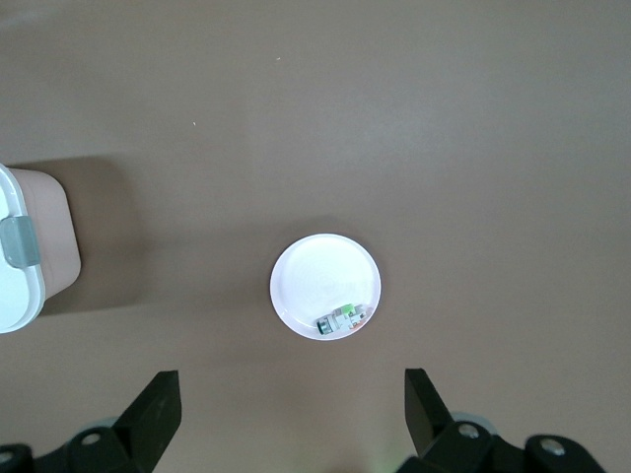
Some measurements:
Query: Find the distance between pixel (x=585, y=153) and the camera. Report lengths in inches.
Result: 24.3 in
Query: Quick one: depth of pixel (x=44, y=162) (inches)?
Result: 24.3 in
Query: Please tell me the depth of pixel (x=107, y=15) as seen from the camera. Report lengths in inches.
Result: 22.9 in
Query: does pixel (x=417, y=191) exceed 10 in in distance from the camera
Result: yes
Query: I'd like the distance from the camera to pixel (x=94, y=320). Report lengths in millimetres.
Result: 662 mm
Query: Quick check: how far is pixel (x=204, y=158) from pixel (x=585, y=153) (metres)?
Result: 0.621 m
